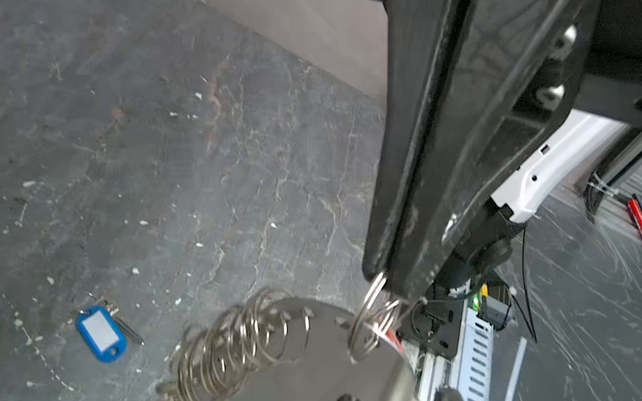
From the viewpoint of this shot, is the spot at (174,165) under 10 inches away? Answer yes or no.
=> No
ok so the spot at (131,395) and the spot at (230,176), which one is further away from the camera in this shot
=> The spot at (230,176)
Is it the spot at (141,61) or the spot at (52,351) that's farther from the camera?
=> The spot at (141,61)
